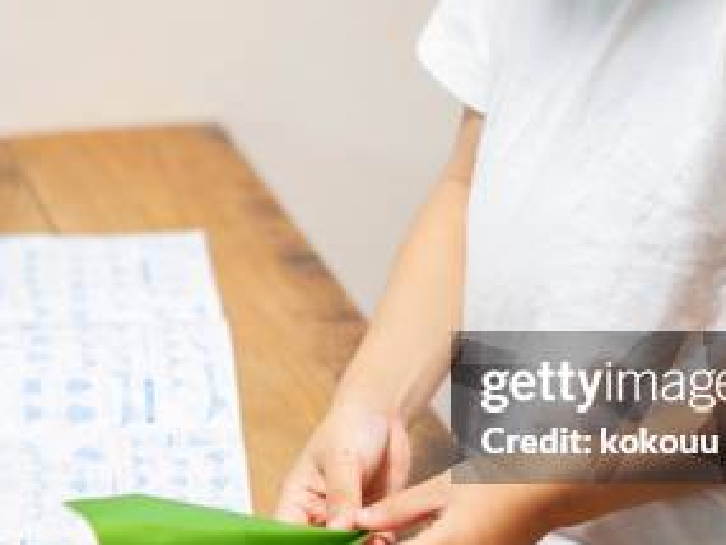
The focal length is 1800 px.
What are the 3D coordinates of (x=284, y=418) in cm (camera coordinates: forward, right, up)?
(110, -5, -9)

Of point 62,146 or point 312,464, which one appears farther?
point 62,146

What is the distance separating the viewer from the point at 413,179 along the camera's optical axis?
171 cm

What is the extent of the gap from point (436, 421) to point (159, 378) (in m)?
0.18

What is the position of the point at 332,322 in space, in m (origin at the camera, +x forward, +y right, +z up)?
(1.24, -0.02, -0.03)

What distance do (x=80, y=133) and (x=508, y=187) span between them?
0.65 metres

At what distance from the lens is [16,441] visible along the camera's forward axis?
1.05 meters

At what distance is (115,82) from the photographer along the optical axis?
1575 millimetres

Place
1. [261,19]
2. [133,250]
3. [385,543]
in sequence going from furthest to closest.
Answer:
1. [261,19]
2. [133,250]
3. [385,543]

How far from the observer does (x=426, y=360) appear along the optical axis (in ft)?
3.56

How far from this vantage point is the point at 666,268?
3.13 ft

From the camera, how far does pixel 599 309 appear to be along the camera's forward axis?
3.25ft

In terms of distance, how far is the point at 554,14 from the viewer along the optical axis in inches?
40.6

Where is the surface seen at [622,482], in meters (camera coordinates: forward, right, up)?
(0.95, 0.14, -0.11)

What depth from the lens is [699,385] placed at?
37.7 inches

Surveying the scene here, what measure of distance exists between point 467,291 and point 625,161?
0.16 meters

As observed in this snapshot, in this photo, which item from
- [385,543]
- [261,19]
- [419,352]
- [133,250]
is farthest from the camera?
[261,19]

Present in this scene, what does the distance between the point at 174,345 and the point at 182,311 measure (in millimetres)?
49

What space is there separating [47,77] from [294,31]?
0.74ft

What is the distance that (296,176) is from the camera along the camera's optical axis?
168 centimetres

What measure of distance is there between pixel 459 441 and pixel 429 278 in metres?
0.10

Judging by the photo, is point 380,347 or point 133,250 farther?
point 133,250

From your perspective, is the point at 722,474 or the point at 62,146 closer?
the point at 722,474
